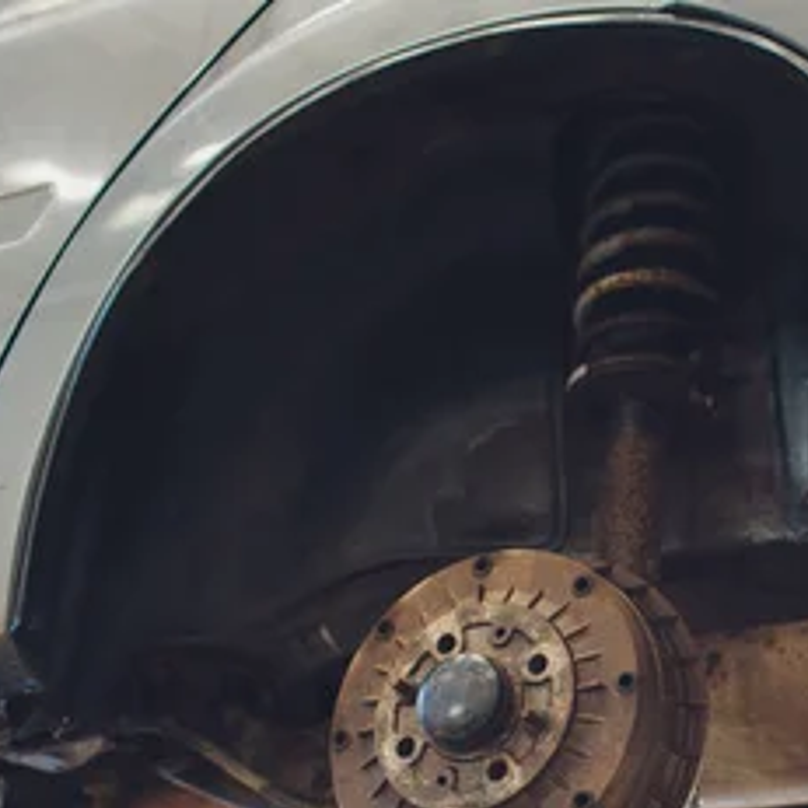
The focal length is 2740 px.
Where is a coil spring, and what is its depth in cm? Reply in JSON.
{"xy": [645, 253], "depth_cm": 200.8}
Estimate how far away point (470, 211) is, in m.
2.187
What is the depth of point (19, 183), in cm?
216.3
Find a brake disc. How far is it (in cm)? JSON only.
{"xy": [522, 739], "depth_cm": 184.8}
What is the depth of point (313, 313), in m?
2.229
